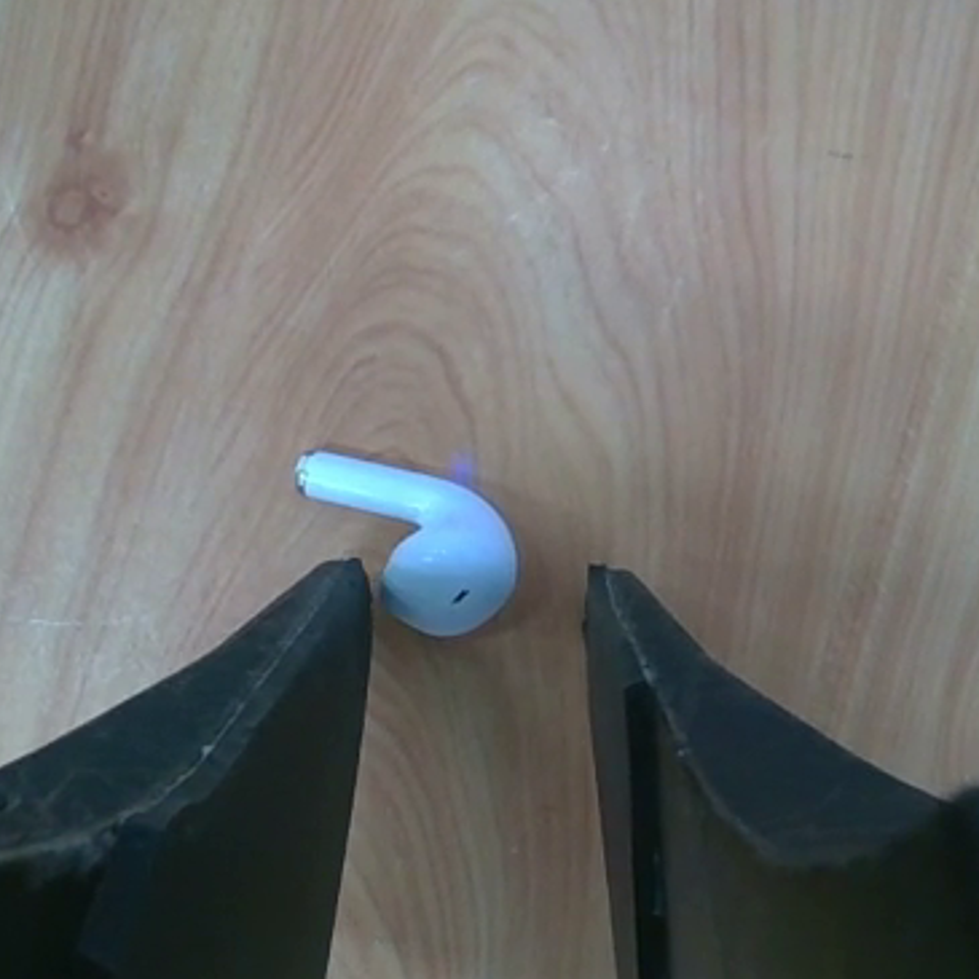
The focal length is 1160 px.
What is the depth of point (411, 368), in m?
0.15
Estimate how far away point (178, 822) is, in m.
0.07
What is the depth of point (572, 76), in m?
0.15
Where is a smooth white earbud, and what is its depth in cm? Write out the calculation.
Pixel: (454, 569)
Endpoints: (371, 463), (484, 620)
Apparent size = sqrt((484 - 371)^2 + (620 - 463)^2) = 193 px
Physical size ≈ 2.5 cm
Depth = focal length * physical size / apparent size = 1160 * 2.5 / 193 = 15.0 cm
